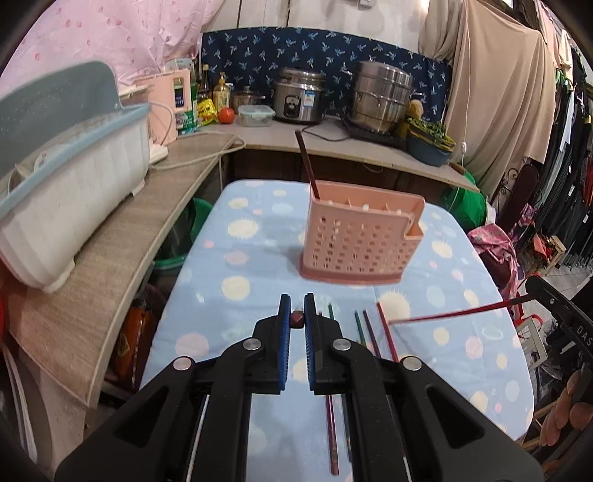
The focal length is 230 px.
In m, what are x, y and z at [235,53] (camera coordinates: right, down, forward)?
(-0.340, -1.021, 0.903)

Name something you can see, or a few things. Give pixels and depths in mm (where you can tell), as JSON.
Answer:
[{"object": "blue basin", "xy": [430, 148], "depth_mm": 780}, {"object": "rice cooker", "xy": [298, 96], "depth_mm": 845}, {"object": "dark red chopstick", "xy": [296, 319]}, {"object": "wooden counter", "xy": [122, 237], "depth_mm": 299}, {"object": "white dish rack box", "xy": [74, 207]}, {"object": "blue dotted tablecloth", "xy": [237, 267], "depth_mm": 373}]

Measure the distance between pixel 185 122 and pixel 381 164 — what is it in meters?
0.75

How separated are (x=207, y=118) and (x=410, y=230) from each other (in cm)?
92.6

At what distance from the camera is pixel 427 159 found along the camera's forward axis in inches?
32.73

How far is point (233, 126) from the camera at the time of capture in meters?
0.85

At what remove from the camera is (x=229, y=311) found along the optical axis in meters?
0.31

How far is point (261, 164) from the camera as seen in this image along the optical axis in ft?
2.90

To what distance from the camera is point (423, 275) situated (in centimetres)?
39.6

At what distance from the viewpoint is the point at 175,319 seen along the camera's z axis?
0.29 meters

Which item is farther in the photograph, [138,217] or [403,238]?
[138,217]

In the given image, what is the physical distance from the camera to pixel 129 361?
31.6 centimetres

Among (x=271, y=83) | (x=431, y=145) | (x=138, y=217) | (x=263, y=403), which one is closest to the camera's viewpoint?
(x=263, y=403)

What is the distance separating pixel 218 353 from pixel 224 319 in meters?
0.05

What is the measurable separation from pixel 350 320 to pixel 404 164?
0.71 meters

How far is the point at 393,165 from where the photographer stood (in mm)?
754

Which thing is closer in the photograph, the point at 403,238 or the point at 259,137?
the point at 403,238

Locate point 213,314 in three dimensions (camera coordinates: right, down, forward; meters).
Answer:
(-0.122, 0.107, 0.304)
